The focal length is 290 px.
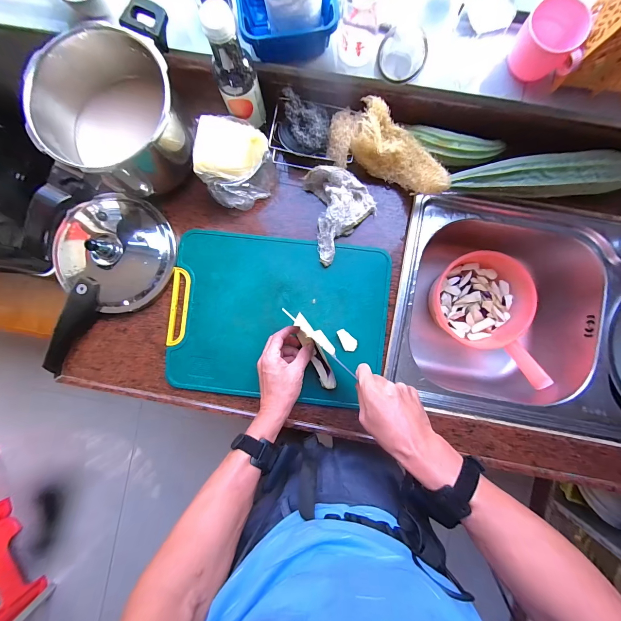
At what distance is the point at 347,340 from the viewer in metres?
0.517

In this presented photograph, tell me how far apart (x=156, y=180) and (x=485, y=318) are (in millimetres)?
757

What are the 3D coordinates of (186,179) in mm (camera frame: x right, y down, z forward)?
(-233, -246, 537)

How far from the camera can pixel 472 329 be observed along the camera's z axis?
2.227ft

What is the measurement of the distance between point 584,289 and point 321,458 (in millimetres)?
630

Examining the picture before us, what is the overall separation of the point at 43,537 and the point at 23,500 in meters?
0.274

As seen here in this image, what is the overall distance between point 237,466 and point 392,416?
217 millimetres

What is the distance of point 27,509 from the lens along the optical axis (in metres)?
1.471

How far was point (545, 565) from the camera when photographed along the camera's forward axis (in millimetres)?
281

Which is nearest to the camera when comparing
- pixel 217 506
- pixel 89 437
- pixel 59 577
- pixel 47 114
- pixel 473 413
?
pixel 217 506

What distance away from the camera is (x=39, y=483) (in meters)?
1.506

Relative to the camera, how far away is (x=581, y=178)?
473mm

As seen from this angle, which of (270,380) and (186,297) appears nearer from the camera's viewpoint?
(270,380)

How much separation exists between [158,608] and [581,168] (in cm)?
80.8

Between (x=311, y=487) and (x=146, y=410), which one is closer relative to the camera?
(x=311, y=487)

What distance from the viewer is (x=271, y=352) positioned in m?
0.459

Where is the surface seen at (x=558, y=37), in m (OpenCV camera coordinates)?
(0.377, -0.416, 0.434)

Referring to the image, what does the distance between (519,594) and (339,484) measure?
221mm

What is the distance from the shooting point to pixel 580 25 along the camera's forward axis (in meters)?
0.418

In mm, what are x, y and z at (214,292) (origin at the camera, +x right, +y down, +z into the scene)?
(-181, -33, 535)

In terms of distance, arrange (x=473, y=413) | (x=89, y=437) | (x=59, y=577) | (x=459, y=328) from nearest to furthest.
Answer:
(x=473, y=413) → (x=459, y=328) → (x=59, y=577) → (x=89, y=437)

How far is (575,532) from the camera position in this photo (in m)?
1.091

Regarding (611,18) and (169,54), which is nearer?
(611,18)
